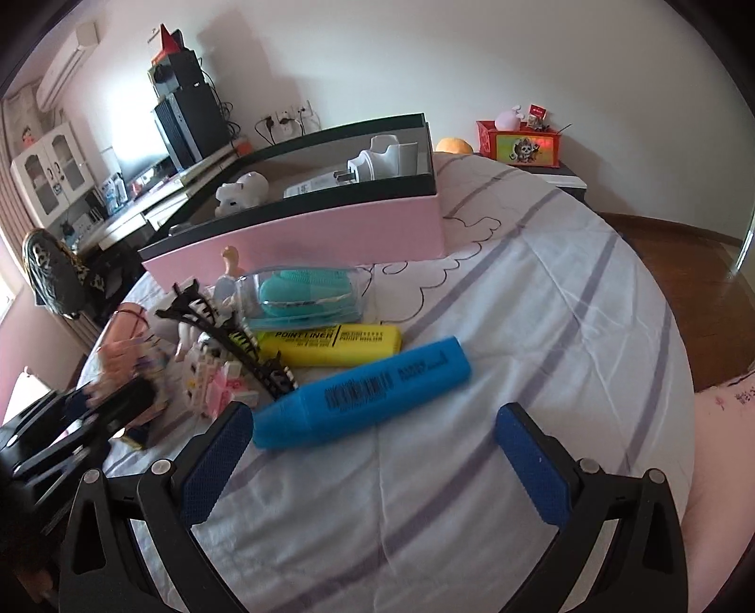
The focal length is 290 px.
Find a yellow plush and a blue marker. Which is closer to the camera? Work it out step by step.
Yellow plush: pixel (449, 145), depth ≈ 91.3 cm
Blue marker: pixel (357, 399), depth ≈ 11.9 cm
Compare the depths: 11.9 < 91.3
Answer: blue marker
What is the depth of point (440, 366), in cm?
12.2
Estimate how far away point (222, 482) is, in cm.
7.7
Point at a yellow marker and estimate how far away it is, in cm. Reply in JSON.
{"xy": [349, 343], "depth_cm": 14.2}
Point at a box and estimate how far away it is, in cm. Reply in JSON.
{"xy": [523, 147], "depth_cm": 89.6}
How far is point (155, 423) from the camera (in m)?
0.14
